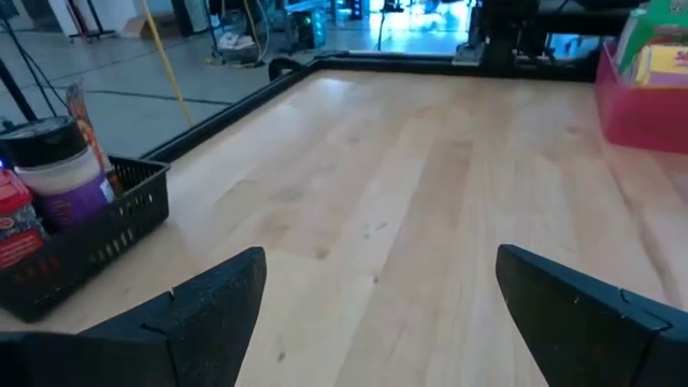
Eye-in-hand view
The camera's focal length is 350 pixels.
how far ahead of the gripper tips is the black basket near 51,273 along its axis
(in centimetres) 10.5 cm
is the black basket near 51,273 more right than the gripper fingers no
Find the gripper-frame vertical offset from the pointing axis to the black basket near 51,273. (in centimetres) 7.4 cm down
